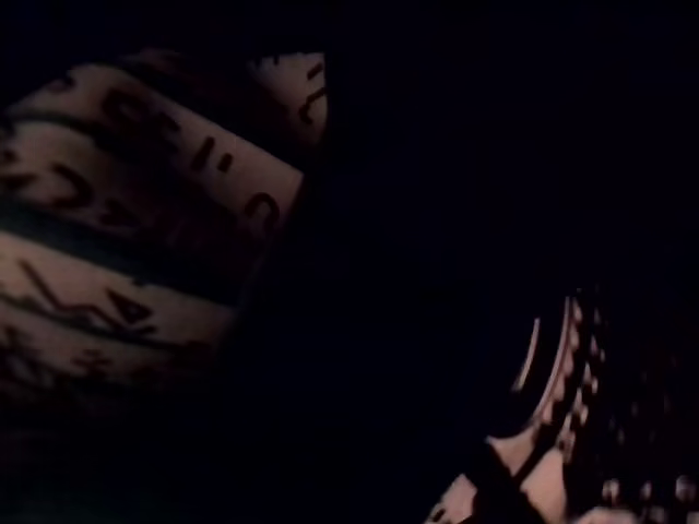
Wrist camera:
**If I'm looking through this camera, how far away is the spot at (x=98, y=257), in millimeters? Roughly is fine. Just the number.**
62

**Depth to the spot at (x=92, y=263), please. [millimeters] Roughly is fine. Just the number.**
66

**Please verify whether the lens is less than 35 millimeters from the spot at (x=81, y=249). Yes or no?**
No.

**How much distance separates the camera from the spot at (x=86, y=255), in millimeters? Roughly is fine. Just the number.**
65

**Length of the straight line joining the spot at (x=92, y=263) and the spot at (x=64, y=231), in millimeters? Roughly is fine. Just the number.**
7

